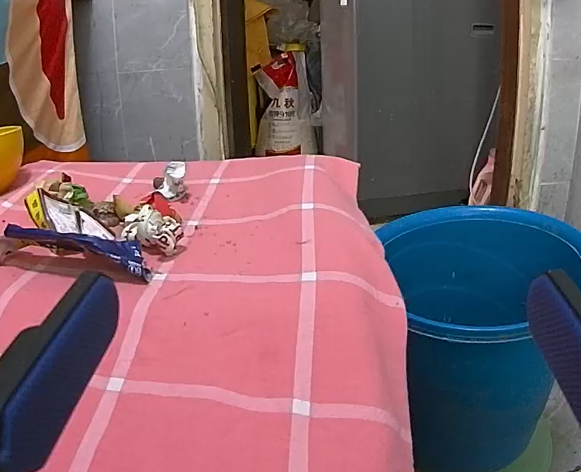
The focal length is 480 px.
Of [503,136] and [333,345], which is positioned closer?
[333,345]

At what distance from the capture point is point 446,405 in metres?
0.445

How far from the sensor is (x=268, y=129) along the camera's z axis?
181.3cm

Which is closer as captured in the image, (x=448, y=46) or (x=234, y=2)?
(x=448, y=46)

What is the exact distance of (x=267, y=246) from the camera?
36.3cm

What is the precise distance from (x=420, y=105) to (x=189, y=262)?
43.18 inches

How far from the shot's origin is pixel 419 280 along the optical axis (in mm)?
605

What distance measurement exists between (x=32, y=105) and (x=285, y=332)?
1.899ft

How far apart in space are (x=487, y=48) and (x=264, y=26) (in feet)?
2.845

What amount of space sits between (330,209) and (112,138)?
67.3cm

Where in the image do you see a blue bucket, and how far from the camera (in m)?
(481, 332), 0.368 m

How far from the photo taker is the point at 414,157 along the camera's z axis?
135.0 cm

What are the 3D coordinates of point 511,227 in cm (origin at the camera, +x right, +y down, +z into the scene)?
(27.5, -0.2, 55.3)

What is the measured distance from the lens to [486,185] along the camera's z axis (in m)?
1.330

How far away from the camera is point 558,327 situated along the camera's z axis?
3.59 inches

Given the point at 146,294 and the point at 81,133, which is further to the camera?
the point at 81,133

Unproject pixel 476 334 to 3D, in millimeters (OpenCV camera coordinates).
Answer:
(152, 87, 371)

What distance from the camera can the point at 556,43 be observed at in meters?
0.846
